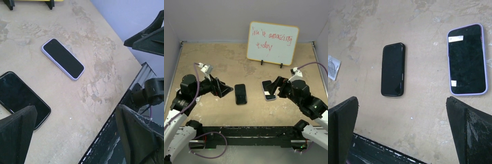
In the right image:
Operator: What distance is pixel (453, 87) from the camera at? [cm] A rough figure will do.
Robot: About 33 centimetres from the camera.
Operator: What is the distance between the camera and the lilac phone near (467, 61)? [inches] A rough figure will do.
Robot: Roughly 12 inches.
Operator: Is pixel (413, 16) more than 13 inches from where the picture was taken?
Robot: yes
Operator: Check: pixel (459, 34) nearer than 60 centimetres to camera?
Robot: yes
